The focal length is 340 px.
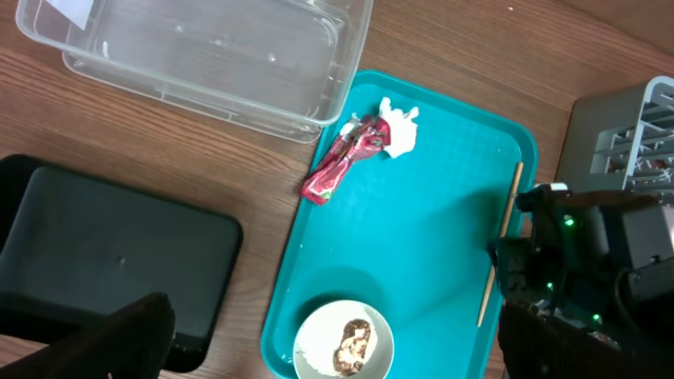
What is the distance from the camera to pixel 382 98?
46.7 cm

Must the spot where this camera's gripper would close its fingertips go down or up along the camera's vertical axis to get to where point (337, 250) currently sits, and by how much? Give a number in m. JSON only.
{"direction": "down", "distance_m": 0.044}

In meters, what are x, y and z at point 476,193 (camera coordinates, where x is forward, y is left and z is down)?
(0.486, -0.198, 0.003)

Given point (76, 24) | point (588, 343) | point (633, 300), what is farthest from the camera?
point (76, 24)

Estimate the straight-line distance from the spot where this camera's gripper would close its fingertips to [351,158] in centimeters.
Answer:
33.4

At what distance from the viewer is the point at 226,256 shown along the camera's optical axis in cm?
42.7

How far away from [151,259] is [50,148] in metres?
0.178

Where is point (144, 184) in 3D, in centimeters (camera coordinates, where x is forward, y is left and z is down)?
(42.0, 23.8, -0.8)

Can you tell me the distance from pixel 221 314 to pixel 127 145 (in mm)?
239

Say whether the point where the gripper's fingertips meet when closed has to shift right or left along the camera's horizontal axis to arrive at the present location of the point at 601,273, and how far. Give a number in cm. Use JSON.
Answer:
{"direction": "right", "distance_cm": 21.7}

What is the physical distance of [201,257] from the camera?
1.386ft

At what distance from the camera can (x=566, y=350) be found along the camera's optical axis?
69 mm

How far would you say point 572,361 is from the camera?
6.7 centimetres

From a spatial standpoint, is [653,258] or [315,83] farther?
[315,83]

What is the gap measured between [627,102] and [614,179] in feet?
0.347

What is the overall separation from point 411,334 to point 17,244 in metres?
0.494

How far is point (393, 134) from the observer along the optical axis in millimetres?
434

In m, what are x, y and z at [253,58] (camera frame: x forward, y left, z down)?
(0.445, 0.110, -0.173)

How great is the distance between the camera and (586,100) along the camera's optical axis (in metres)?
0.501

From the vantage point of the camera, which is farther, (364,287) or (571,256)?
(364,287)

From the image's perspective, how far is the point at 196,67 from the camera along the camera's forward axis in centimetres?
43.4

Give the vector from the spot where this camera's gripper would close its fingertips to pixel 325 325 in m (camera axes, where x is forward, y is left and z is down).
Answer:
(0.334, 0.014, 0.136)

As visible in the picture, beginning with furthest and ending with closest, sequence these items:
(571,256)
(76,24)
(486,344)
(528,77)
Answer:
(528,77) → (486,344) → (76,24) → (571,256)

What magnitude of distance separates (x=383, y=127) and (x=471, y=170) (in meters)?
0.158

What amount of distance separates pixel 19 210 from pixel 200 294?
0.750 ft

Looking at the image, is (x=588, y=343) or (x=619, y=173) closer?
(x=588, y=343)

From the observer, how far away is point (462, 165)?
1.587ft
